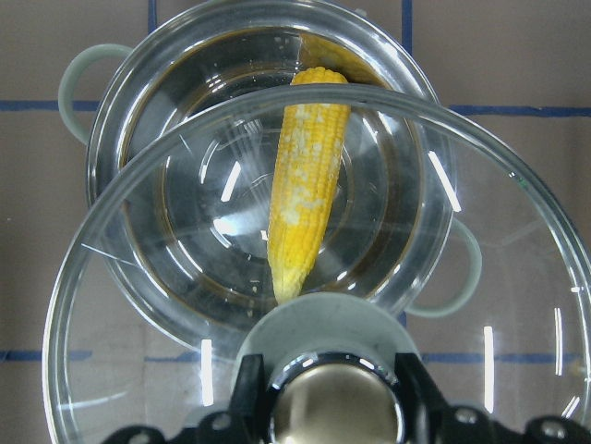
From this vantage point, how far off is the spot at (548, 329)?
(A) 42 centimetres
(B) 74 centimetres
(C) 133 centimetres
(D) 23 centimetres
A

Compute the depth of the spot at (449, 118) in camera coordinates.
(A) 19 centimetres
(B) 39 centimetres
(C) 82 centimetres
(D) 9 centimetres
A

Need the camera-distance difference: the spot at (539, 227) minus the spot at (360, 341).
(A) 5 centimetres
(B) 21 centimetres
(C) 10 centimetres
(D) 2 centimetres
A

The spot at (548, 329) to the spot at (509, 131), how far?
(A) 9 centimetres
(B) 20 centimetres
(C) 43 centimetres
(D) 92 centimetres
B

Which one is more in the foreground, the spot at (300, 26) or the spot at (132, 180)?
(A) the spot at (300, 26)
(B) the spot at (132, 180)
B

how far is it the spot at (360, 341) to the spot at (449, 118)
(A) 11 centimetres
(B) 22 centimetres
A

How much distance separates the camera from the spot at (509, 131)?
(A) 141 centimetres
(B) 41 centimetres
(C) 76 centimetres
B

